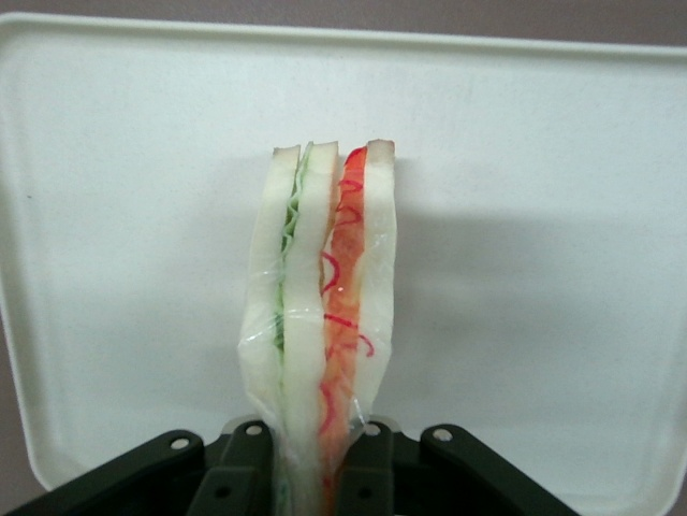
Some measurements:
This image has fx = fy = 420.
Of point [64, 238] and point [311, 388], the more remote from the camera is point [64, 238].
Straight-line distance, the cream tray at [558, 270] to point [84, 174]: 0.248 m.
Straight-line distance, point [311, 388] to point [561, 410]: 0.190 m.
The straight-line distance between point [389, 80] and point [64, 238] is 0.185 m.
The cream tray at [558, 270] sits 0.216 m from the camera.
